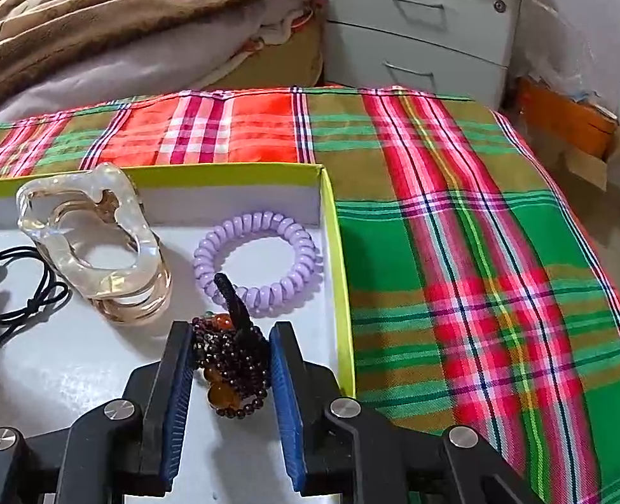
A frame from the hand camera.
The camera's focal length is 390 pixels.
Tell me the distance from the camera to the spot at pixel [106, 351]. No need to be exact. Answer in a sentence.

Relative to the camera, the spot at pixel [106, 351] sits at a depth of 14 cm.

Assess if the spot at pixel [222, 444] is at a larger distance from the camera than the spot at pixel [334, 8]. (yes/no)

No.

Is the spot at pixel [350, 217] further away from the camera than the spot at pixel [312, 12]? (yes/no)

No.

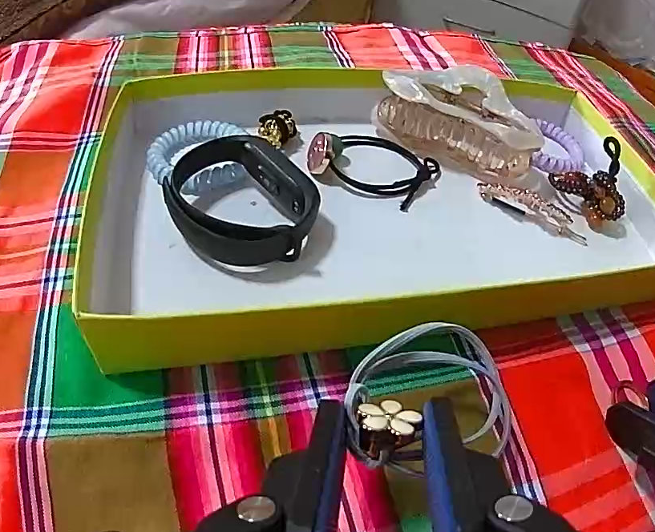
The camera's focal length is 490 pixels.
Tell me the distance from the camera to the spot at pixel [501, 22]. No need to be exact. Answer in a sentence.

Relative to the camera, the spot at pixel [501, 22] sits at a depth of 81 cm.

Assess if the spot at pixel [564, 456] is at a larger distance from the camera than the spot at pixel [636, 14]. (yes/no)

No.

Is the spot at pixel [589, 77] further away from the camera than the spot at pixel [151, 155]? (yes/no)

Yes.

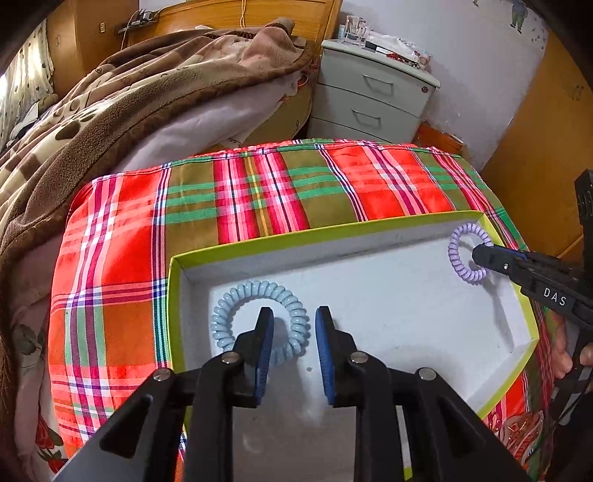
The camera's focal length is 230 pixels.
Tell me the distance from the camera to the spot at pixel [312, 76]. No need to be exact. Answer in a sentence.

Relative to the camera, the spot at pixel [312, 76] sits at a depth of 61 cm.

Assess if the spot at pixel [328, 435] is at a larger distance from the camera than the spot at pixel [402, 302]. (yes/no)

No.

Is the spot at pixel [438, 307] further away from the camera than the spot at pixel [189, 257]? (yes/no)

Yes.

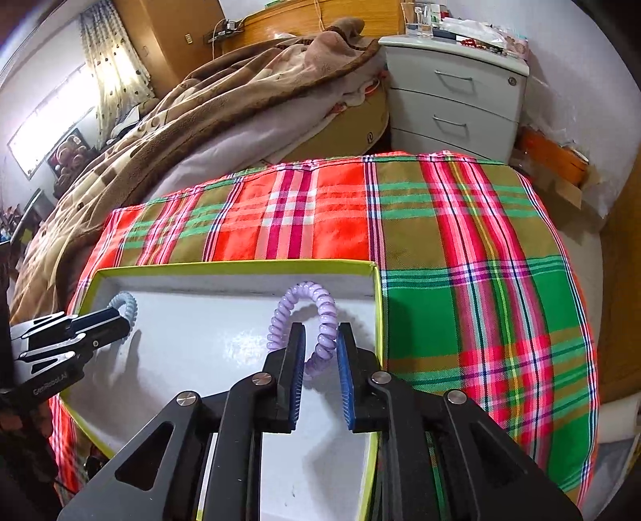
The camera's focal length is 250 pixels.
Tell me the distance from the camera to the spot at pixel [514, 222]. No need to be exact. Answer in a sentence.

Relative to the camera, the spot at pixel [514, 222] sits at a depth of 15 cm.

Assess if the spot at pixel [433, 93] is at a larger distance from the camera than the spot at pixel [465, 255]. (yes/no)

Yes.

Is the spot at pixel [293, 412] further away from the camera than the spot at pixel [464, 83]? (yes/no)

No.

